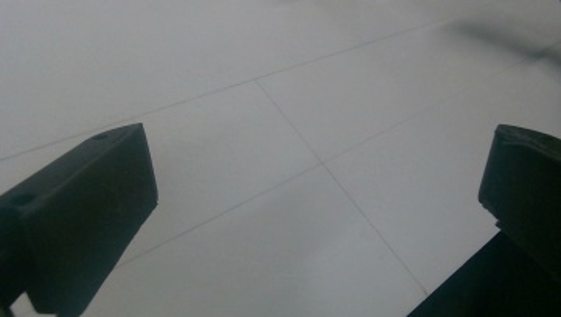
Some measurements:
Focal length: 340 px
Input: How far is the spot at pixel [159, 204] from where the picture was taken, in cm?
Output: 20.2 cm
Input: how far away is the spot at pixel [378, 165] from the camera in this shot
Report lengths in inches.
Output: 9.8 in
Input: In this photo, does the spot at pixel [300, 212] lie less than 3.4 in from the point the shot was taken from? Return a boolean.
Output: False
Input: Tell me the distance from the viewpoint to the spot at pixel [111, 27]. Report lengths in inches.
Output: 11.2 in
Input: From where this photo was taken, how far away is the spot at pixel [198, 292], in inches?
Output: 7.0 in
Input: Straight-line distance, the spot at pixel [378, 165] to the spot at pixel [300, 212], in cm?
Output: 7.4 cm
